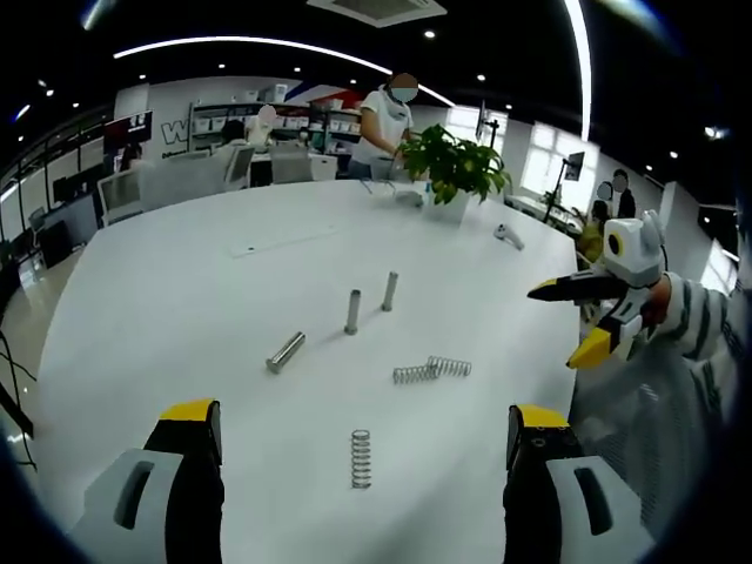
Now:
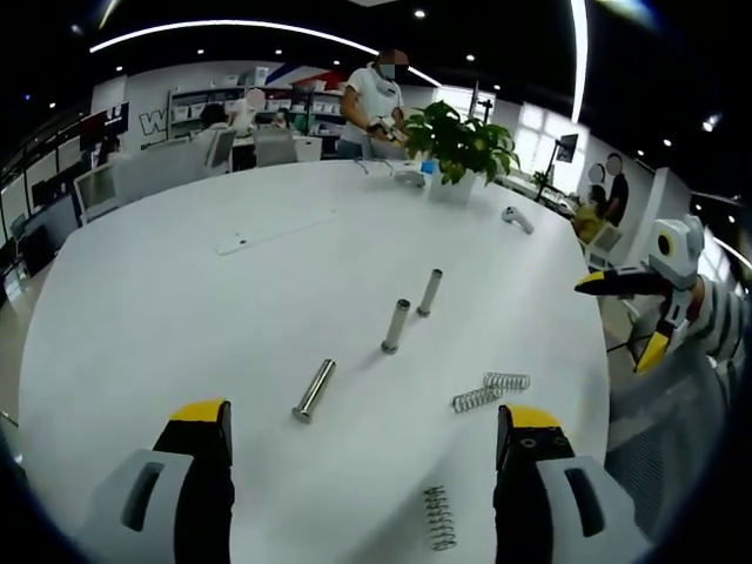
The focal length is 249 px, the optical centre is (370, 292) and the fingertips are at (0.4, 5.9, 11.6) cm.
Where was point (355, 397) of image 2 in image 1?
[316, 361]
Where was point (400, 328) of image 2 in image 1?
[355, 313]
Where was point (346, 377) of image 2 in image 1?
[313, 347]
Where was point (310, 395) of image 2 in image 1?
[281, 353]
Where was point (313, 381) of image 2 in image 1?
[285, 345]
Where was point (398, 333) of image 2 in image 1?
[355, 317]
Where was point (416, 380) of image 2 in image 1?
[368, 355]
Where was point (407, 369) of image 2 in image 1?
[364, 348]
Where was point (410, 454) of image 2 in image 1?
[350, 407]
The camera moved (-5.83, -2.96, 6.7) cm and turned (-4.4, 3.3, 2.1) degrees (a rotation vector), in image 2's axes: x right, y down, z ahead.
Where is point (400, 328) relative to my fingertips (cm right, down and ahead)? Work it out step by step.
In image 1: (355, 313)
Lens distortion: small
Corrected for the turn = (355, 313) rotated by (4.4, -3.3, -2.1) degrees = (341, 295)
Parallax in x = 341 - 400 = -59 px
Pixels from centre = 341 - 370 = -29 px
Depth = (focal length * move right - pixels from centre * move ahead) / parallax = (249 * (-5.83) - (-29) * 6.7) / (-59) = (-1451.67 - (-194.3)) / (-59) = -1257.37 / (-59) = 21.3 cm
Right of the camera = (x - centre x) * depth / focal length = (400 - 370) * 21.3 / 249 = 2.6 cm
Down from the camera = (y - centre y) * depth / focal length = (328 - 292) * 21.3 / 249 = 3.1 cm
From the fingertips = (right, down, depth) - fingertips = (2.6, 3.1, 21.3) - (0.4, 5.9, 11.6) = (2.2, -2.8, 9.7) cm
Between the fingers? no
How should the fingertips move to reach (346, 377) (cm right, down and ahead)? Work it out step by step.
In image 1: (313, 347)
Lens distortion: small
Corrected for the turn = (313, 347) rotated by (4.4, -3.3, -2.1) degrees = (300, 330)
Parallax in y = 330 - 377 = -47 px
Pixels from centre = 330 - 292 = 38 px
Depth = (focal length * move down - pixels from centre * move ahead) / parallax = (249 * (-2.96) - 38 * 6.7) / (-47) = (-737.04 - 254.6) / (-47) = -991.64 / (-47) = 21.1 cm
Right of the camera: about -2.1 cm
Down from the camera: about 7.5 cm
From the fingertips = (right, down, depth) - fingertips = (-2.1, 7.5, 21.1) - (0.4, 5.9, 11.6) = (-2.5, 1.6, 9.5) cm
Between the fingers? no
